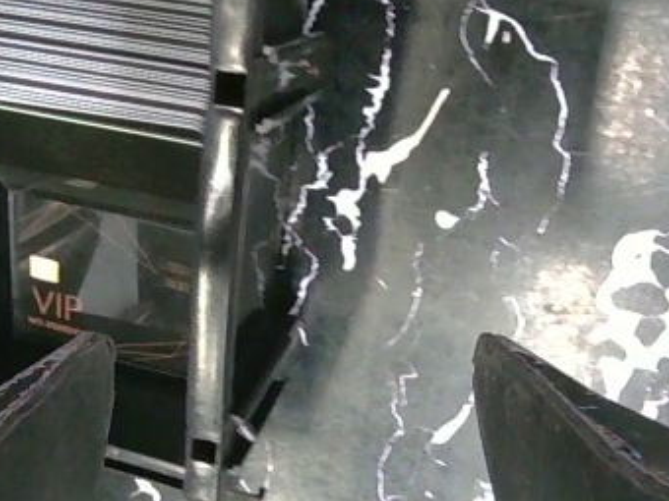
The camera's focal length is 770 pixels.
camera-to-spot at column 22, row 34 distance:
0.203 m.
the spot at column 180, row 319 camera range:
0.267 m.
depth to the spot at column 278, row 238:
0.242 m.
